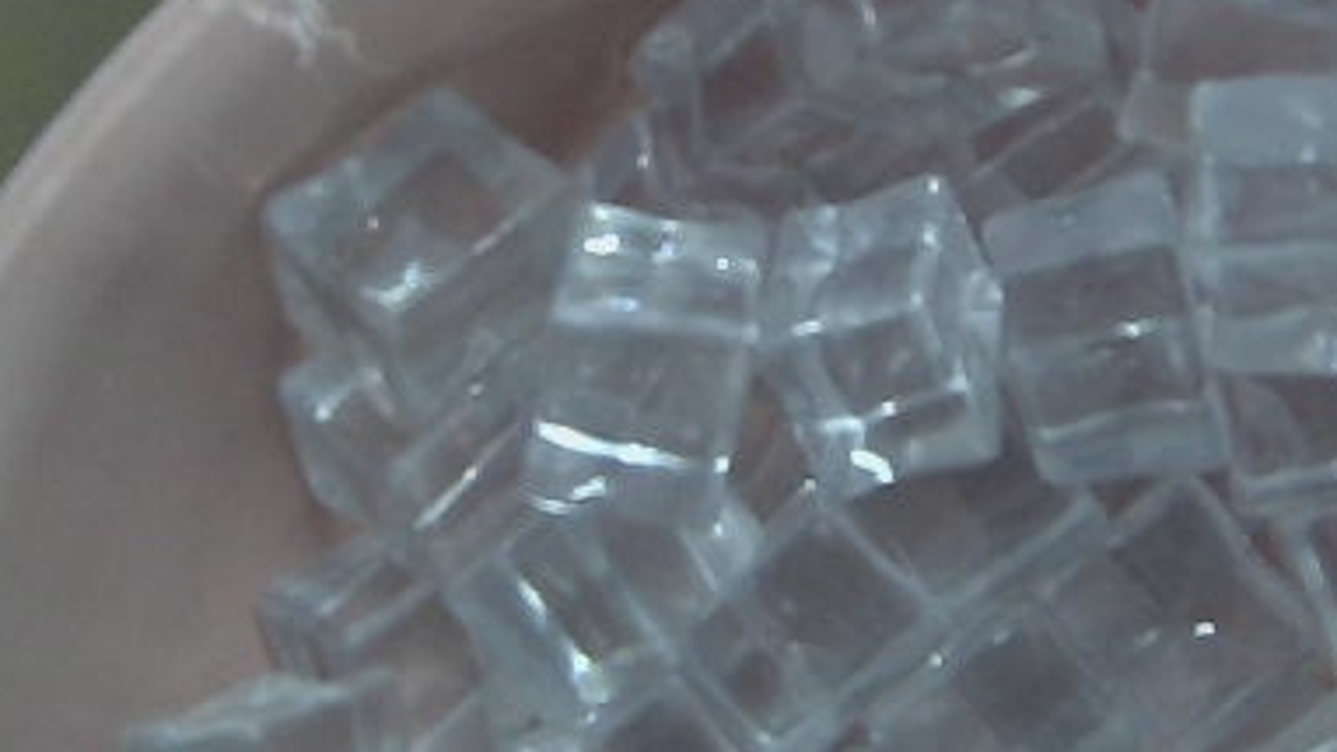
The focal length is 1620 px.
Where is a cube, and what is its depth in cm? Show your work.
Location: (1321, 201)
Endpoints: (1321, 78), (1321, 372)
Size in the image = 372 − 78 = 294 px
Physical size ≈ 2.8 cm
Depth = focal length × physical size / size in the image = 1620 × 2.8 / 294 = 15.4 cm
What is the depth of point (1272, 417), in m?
0.163
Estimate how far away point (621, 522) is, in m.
0.166
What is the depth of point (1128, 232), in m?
0.163
